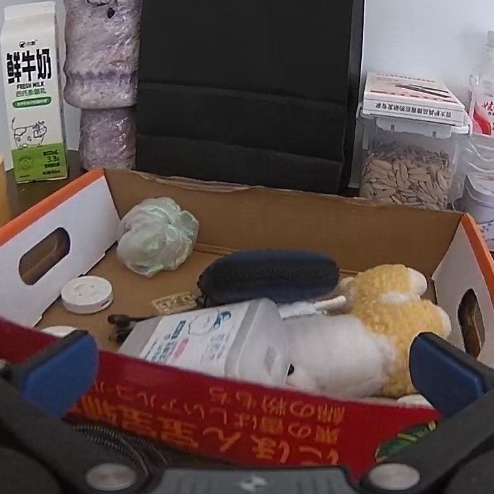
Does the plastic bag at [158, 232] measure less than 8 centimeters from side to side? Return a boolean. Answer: true
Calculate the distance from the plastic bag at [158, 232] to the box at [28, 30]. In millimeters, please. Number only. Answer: 349
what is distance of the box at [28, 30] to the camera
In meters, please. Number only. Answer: 0.519
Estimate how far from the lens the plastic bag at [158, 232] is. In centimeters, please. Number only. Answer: 38.0
